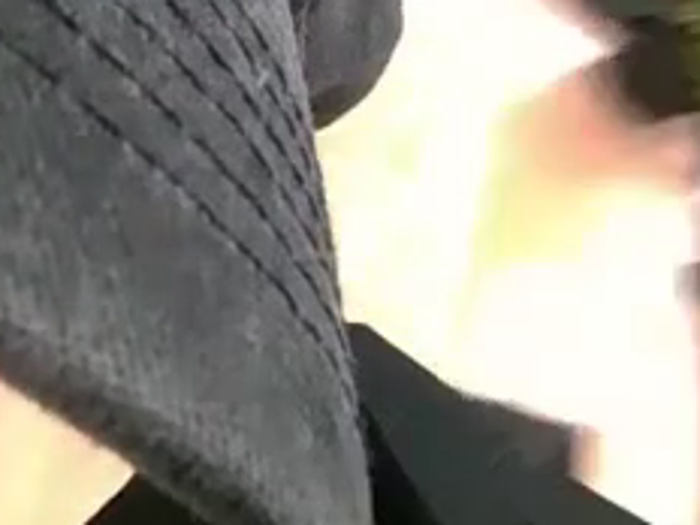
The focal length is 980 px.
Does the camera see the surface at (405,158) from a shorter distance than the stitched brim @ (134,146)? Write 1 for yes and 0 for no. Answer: 0
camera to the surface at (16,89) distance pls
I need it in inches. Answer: 2.5in
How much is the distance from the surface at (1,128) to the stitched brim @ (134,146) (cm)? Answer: 1.1cm
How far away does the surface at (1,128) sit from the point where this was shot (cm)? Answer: 6.2cm
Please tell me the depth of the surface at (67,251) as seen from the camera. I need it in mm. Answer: 64mm
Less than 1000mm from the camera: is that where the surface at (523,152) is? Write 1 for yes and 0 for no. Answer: 1
